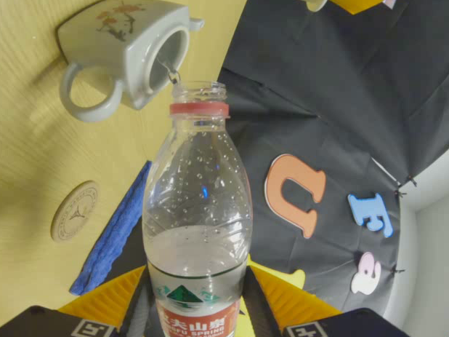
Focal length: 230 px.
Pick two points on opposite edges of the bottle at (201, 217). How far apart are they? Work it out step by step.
Actual span ≈ 5.8 cm
Edges: (142, 217), (251, 217)
Apparent span = 251 - 142 = 109 px
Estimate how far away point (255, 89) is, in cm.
111.9
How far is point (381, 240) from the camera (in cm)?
100.6
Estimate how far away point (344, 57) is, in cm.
79.2
